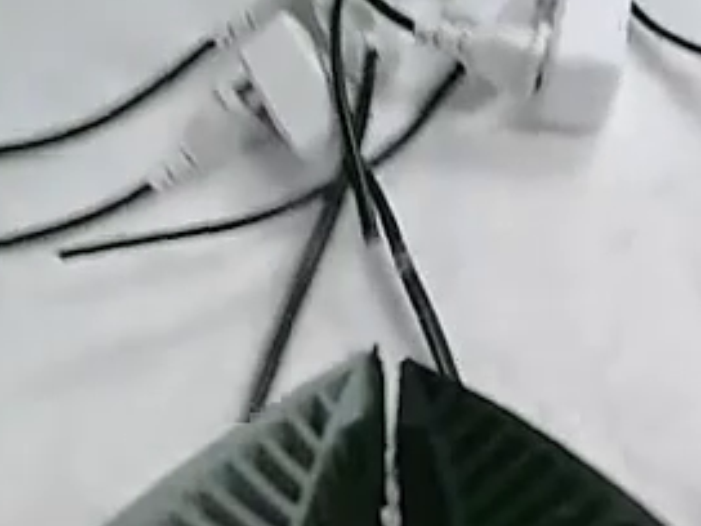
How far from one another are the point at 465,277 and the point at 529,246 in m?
0.018

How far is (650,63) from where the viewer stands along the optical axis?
12.38 inches

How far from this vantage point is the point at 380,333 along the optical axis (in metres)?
0.291

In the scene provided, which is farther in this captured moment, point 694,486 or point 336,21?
point 336,21

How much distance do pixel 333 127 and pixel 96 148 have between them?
0.264ft

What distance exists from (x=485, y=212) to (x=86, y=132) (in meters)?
0.141

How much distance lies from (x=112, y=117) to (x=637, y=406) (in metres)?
0.194

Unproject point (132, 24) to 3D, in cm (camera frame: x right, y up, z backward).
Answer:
(-7.4, 8.2, -40.0)

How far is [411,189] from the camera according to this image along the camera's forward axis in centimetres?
31.0

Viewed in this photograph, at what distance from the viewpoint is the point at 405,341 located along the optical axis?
0.288 meters

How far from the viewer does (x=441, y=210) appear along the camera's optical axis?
303 millimetres

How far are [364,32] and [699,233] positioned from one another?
129 mm

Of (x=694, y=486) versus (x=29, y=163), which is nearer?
(x=694, y=486)

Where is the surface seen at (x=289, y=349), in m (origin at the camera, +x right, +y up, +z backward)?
(-0.015, -0.021, -0.297)

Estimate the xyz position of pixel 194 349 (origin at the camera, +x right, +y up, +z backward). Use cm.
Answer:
(-3.9, -2.1, -30.3)

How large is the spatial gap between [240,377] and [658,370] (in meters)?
0.102

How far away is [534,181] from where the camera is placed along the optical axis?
0.301 meters

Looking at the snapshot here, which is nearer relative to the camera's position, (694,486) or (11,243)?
(694,486)

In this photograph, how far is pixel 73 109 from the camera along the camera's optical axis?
38.6 centimetres

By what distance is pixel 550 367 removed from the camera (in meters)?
0.272

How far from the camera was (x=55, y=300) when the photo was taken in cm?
32.4
